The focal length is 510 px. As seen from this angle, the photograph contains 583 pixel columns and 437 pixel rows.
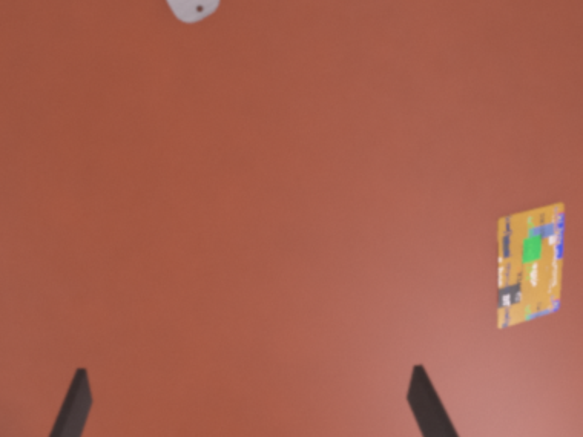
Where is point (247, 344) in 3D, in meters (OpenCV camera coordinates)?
(-0.028, 0.082, 0.323)

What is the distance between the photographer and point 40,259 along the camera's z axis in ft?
0.94

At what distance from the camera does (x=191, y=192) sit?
285mm

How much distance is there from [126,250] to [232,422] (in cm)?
15.0

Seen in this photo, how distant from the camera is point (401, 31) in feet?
0.88

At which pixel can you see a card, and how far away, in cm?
(530,264), 32.6 cm

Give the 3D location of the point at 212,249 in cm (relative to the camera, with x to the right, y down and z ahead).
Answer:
(-4.7, 1.8, 29.8)

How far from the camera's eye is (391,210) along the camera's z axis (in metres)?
0.30

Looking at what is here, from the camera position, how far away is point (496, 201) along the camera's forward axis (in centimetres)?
30.8

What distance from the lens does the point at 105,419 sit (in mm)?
334

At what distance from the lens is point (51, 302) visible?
0.30m

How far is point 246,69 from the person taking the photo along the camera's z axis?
26.5 cm
